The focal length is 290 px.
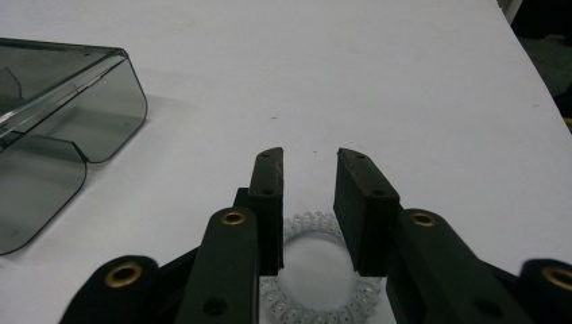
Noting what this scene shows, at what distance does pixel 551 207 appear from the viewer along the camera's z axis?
0.140 metres

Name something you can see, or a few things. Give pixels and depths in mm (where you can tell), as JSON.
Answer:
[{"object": "clear coiled hair tie", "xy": [316, 269]}, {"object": "box", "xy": [61, 128], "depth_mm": 151}]

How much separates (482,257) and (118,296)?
0.136 meters

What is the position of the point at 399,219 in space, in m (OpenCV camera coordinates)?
(0.027, 0.014, 0.070)

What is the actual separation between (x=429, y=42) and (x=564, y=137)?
5.48 inches

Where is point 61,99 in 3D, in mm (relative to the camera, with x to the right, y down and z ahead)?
(-113, -32, 147)

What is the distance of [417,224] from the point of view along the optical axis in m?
0.067

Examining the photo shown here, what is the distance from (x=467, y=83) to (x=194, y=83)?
21.2 cm

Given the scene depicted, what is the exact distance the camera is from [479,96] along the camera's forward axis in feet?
0.675

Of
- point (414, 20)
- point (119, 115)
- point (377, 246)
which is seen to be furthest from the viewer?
point (414, 20)

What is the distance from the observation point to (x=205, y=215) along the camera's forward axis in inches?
5.79

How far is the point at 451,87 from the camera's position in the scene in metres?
0.217

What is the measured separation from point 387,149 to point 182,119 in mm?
138

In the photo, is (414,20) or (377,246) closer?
(377,246)

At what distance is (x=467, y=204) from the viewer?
14.3 centimetres

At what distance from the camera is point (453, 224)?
13.6 cm

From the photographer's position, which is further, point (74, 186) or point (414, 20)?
point (414, 20)

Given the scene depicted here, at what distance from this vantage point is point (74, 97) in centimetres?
15.3
